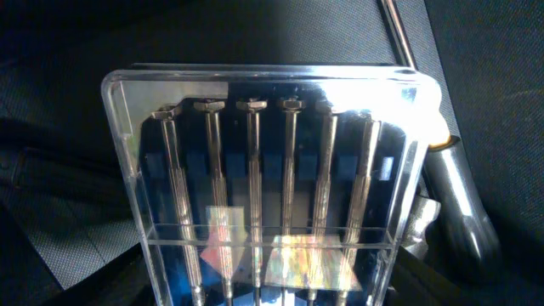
Of the spot at pixel 454,139 and the spot at pixel 346,270, the one in front from the camera's view is the spot at pixel 346,270.
The depth of the spot at pixel 280,53 is 5 in.
The camera depth at the spot at pixel 174,37 is 4 in.
